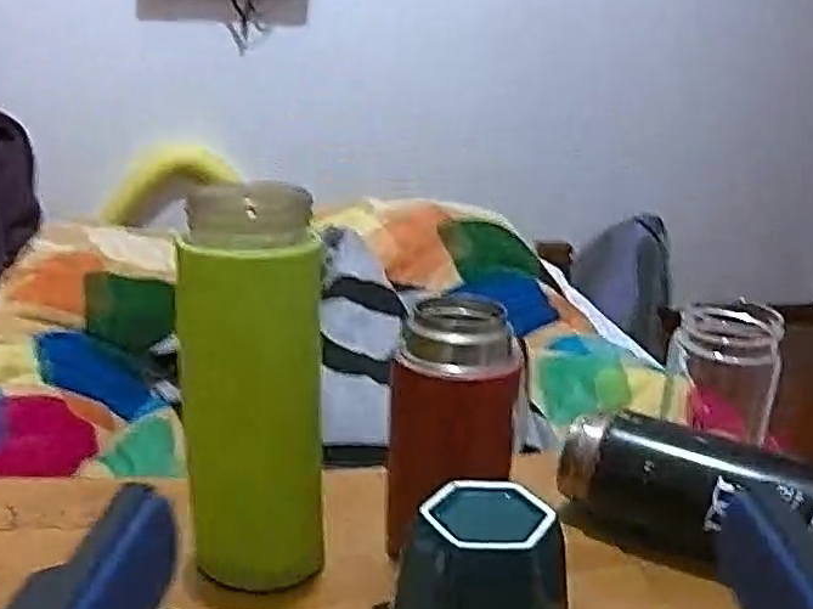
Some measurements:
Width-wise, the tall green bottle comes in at 0.06m.
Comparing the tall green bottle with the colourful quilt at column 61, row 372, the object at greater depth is the colourful quilt.
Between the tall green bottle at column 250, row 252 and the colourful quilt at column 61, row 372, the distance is 0.52m.
